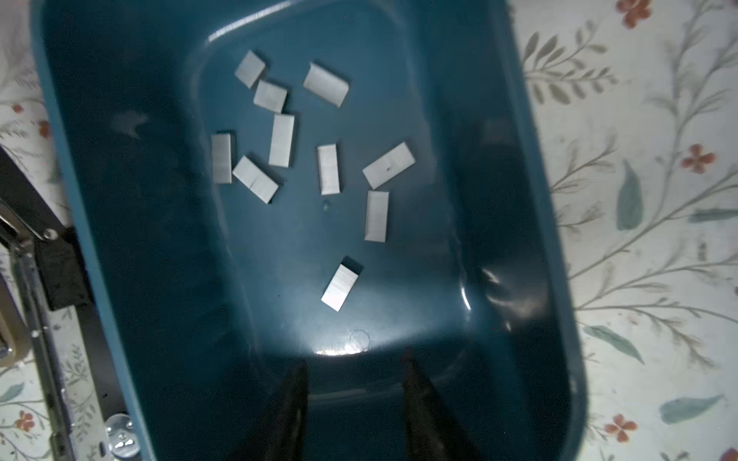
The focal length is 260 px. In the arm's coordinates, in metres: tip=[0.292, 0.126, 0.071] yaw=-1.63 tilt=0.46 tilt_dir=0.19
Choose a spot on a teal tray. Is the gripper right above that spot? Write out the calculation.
Teal tray: pixel (119, 279)
Where the gripper would land: (365, 312)
Error right in the image ≈ -0.096 m
Error up in the image ≈ 0.029 m
Image right, in the arm's axes = (cos(yaw), sin(yaw)) = (cos(-1.63), sin(-1.63)) = (-0.059, -0.998)
Image up, in the arm's axes = (-sin(yaw), cos(yaw)) = (0.998, -0.059)
Move = error right × image right + error up × image up = -0.096 × (-0.059, -0.998) + 0.029 × (0.998, -0.059) = (0.035, 0.094) m
New position = tip + move = (0.292, 0.126) + (0.035, 0.094) = (0.327, 0.220) m
Length of the move = √(0.035² + 0.094²) = 0.100 m
Lined up (within 0.02 m)? 0.100 ≥ 0.02, so no
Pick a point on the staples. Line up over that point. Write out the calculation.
Staples: pixel (327, 169)
Where the gripper would land: (365, 312)
Error right in the image ≈ -0.021 m
Error up in the image ≈ 0.079 m
Image right, in the arm's axes = (cos(yaw), sin(yaw)) = (cos(-1.63), sin(-1.63)) = (-0.059, -0.998)
Image up, in the arm's axes = (-sin(yaw), cos(yaw)) = (0.998, -0.059)
Move = error right × image right + error up × image up = -0.021 × (-0.059, -0.998) + 0.079 × (0.998, -0.059) = (0.080, 0.016) m
New position = tip + move = (0.292, 0.126) + (0.080, 0.016) = (0.372, 0.142) m
Length of the move = √(0.080² + 0.016²) = 0.082 m
Lined up before moving (within 0.02 m)? 0.082 ≥ 0.02, so no
